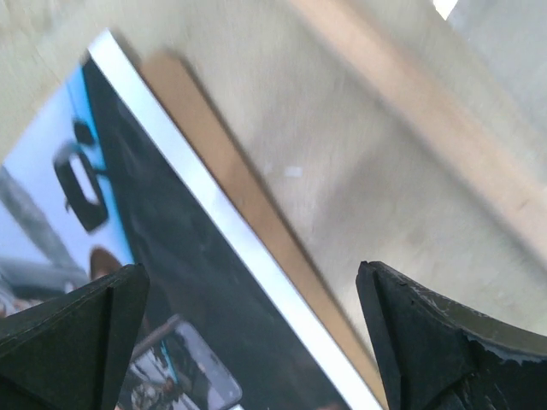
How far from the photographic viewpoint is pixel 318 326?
0.203m

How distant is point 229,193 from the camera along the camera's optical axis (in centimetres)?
19.8

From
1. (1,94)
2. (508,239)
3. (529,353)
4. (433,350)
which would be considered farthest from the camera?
(1,94)

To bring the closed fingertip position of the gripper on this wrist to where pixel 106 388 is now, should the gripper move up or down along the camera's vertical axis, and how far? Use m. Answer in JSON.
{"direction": "down", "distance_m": 0.029}

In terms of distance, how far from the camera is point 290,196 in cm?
19.2

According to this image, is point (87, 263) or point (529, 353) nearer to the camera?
point (529, 353)

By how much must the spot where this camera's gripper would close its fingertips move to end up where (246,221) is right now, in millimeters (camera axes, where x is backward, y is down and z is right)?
(-52, -17, -7)

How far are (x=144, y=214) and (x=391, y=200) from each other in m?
0.141

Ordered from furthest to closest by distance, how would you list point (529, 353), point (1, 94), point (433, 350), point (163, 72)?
point (1, 94)
point (163, 72)
point (433, 350)
point (529, 353)

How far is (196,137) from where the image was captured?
0.196m

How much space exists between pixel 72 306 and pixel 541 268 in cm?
18.8

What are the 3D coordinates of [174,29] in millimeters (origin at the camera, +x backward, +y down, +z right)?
(-189, -90, -51)

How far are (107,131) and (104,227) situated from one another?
0.061m

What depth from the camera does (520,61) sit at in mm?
149

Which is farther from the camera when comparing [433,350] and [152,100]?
[152,100]

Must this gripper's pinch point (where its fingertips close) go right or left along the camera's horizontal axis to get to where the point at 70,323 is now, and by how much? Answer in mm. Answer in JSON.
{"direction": "left", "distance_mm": 43}

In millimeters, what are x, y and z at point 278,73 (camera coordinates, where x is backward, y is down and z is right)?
(-179, -64, 2)

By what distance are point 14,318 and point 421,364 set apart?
4.07 inches

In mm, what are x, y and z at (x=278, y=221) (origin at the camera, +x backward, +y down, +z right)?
(-195, 9, 2)

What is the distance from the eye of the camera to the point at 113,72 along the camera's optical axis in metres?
0.200

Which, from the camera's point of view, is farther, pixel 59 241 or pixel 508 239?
pixel 59 241

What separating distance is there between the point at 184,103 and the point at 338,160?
0.086 meters

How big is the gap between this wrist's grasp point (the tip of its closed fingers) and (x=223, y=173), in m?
0.068

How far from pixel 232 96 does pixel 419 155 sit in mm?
96

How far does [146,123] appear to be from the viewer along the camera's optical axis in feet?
0.660

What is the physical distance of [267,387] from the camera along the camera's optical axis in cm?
22.5

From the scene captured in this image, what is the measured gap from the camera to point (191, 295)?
224 millimetres
